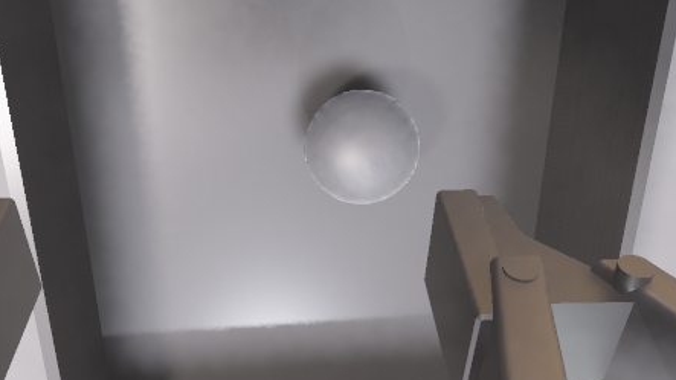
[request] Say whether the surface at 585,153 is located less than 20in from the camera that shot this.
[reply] yes
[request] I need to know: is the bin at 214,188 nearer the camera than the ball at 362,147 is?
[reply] no
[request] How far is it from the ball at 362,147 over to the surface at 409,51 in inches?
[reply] ~2.0in
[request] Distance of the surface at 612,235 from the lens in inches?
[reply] ~8.9in
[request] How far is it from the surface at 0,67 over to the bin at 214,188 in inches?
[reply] ~3.9in
